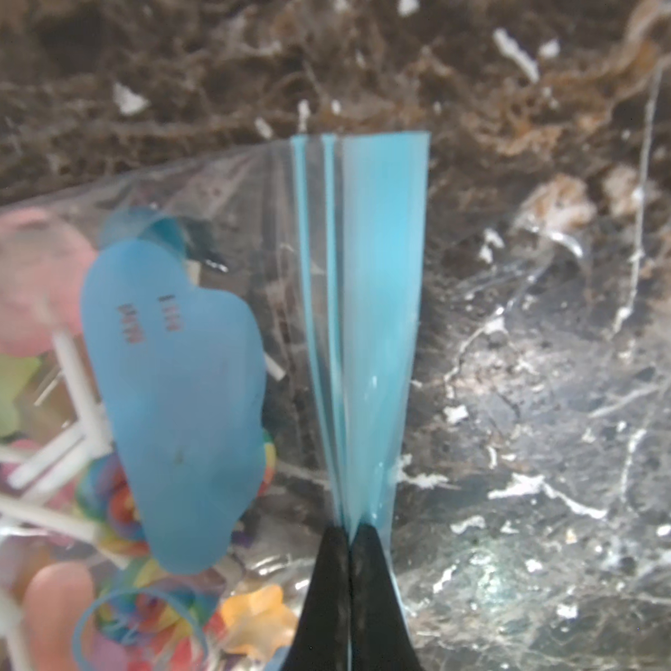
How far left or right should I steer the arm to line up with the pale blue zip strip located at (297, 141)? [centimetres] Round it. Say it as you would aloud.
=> One centimetre left
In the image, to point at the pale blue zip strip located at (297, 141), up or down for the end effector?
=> Up
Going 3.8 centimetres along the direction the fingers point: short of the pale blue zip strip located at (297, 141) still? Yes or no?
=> No
